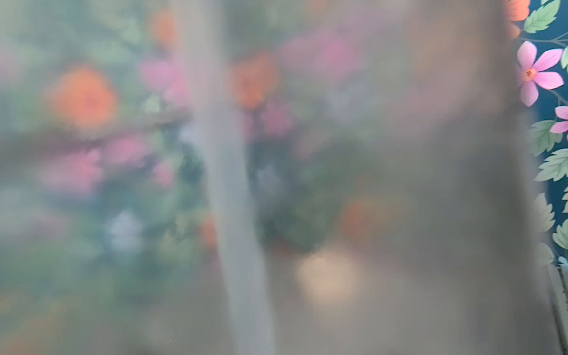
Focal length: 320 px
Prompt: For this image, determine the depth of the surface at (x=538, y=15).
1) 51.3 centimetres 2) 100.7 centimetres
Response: 1)

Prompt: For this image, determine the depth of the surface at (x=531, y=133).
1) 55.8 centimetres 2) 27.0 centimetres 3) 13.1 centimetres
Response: 1)

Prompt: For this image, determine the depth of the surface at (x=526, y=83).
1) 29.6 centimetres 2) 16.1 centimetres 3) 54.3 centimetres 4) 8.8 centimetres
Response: 3)

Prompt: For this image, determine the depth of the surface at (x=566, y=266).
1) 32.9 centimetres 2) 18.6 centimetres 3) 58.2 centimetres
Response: 3)

